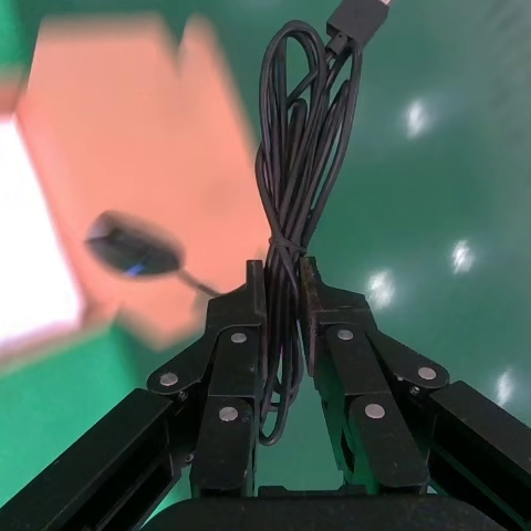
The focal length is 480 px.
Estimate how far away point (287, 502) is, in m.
0.07
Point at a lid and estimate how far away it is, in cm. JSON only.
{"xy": [123, 133], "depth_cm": 45.7}
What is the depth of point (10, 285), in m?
0.44
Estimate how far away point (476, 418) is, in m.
0.09
